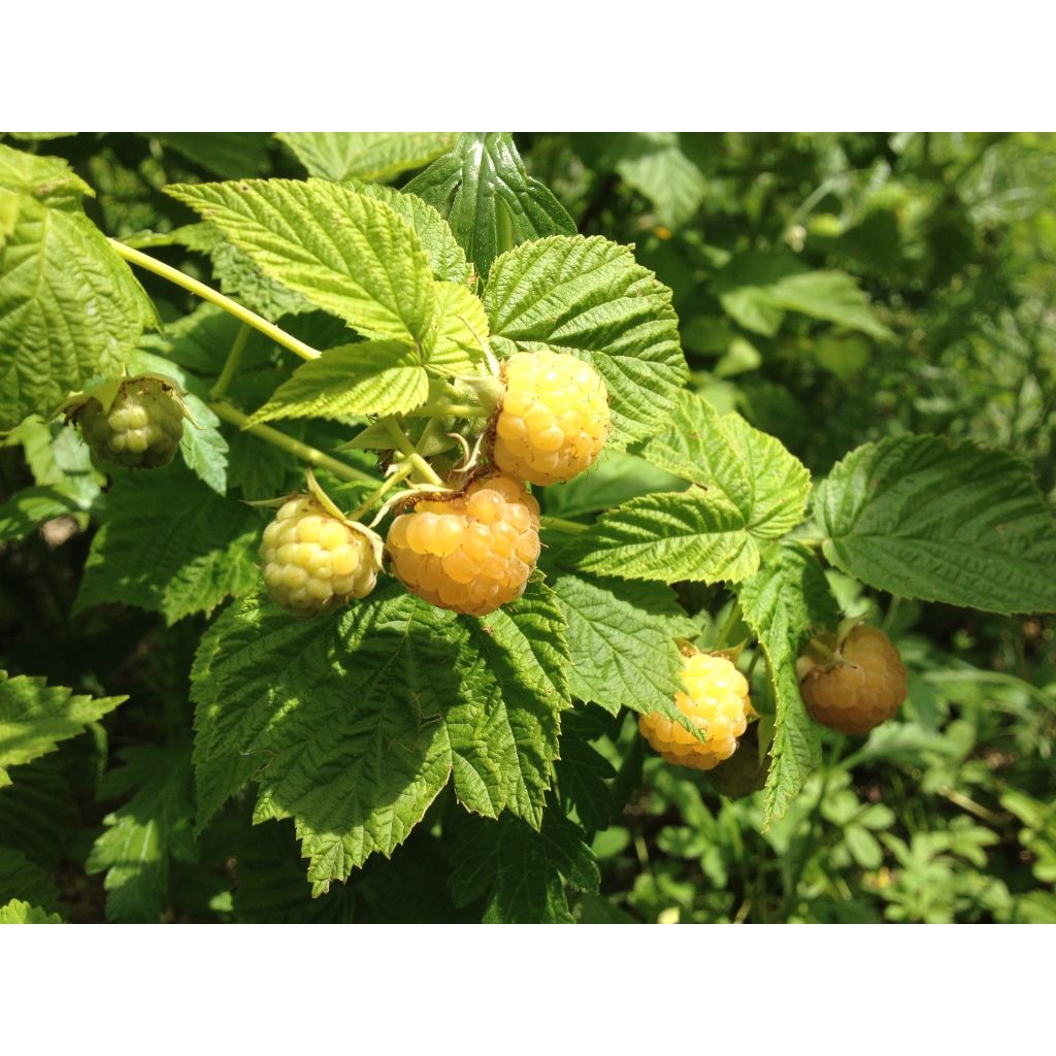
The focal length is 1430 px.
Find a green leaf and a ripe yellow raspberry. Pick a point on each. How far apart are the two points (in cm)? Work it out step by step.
Green leaf: pixel (376, 716), depth ≈ 21.1 cm
Ripe yellow raspberry: pixel (469, 546), depth ≈ 18.1 cm
Gap across the image ≈ 3.0 cm
Depth gap = 21.1 - 18.1 = 3.0 cm
Distance = sqrt(gap across the image^2 + depth gap^2) = sqrt(3.0^2 + 3.0^2) = 4.2 cm
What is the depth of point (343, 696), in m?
0.210
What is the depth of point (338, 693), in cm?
21.0
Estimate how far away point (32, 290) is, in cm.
18.8
